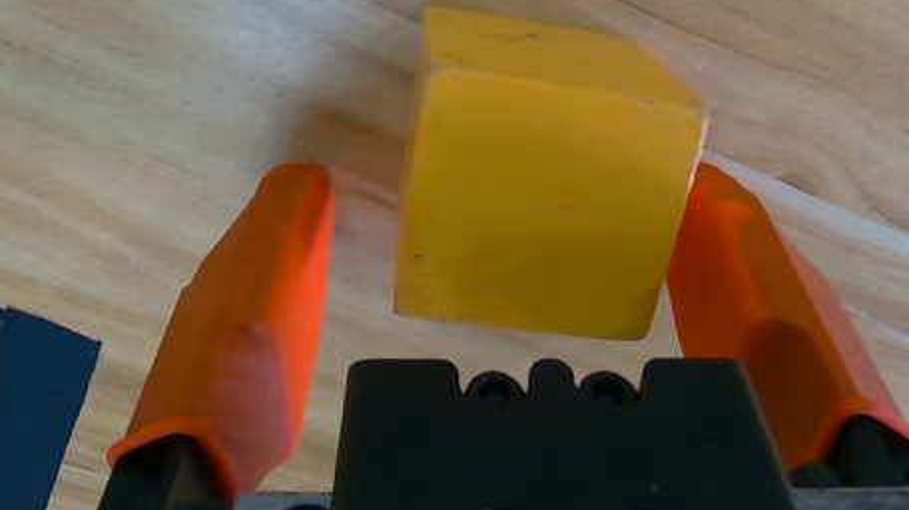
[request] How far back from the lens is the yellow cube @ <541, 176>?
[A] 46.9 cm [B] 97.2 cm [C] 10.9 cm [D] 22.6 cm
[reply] [C]
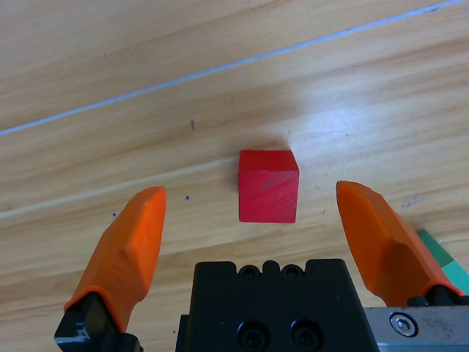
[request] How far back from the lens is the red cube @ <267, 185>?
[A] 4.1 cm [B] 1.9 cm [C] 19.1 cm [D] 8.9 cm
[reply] [C]
